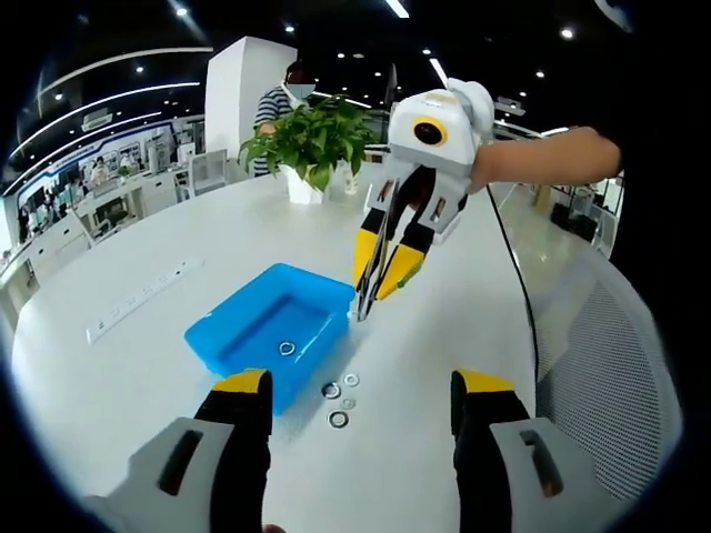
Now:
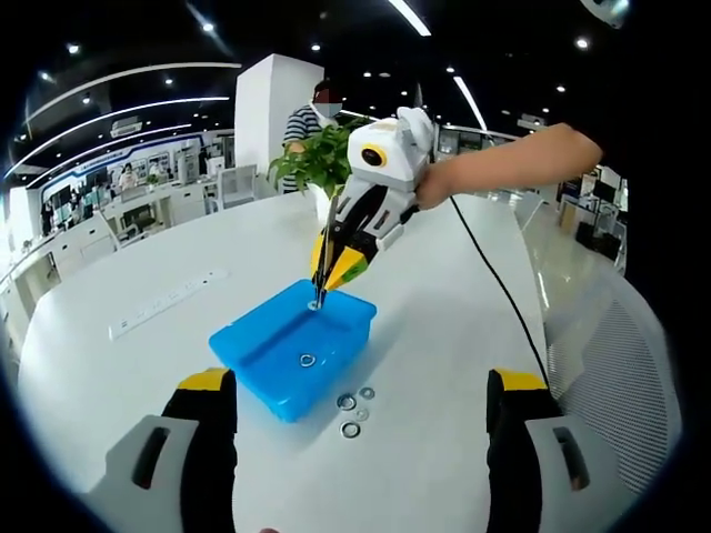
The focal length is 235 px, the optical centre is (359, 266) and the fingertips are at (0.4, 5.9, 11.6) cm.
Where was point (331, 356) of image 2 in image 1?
[311, 343]
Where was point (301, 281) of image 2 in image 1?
[276, 265]
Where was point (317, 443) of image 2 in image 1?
[304, 434]
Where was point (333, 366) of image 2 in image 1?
[314, 354]
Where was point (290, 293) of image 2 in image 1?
[265, 279]
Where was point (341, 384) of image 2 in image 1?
[324, 372]
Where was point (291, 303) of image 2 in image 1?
[267, 289]
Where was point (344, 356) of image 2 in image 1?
[325, 342]
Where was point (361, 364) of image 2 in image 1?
[343, 350]
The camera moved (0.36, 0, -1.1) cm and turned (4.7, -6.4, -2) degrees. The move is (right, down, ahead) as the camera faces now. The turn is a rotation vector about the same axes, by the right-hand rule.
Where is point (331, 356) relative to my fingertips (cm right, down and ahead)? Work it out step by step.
Match in image 1: (311, 343)
Lens distortion: small
With the camera's turn undone = (311, 343) rotated by (-4.7, 6.4, 2) degrees = (334, 362)
Parallax in y = 362 − 356 = 6 px, too small to triangulate
Estimated depth ≈ 21.6 cm
Right of the camera ≈ -2.8 cm
Down from the camera ≈ 8.8 cm
Offset = (right, down, depth) − fingertips = (-2.8, 8.8, 21.6) − (0.4, 5.9, 11.6) = (-3.2, 2.9, 10.0) cm
Is that point where the fingertips would close? no
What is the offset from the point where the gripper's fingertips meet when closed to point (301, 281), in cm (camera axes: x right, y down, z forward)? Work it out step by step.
Match in image 1: (276, 265)
Lens distortion: small
With the camera's turn undone = (276, 265) rotated by (-4.7, 6.4, 2) degrees = (304, 282)
Parallax in x = 304 − 301 = 3 px, too small to triangulate
Estimated depth ≈ 32.3 cm
Right of the camera ≈ -8.2 cm
Down from the camera ≈ 2.1 cm
Offset = (right, down, depth) − fingertips = (-8.2, 2.1, 32.3) − (0.4, 5.9, 11.6) = (-8.6, -3.8, 20.7) cm
Is that point where the fingertips would close? no
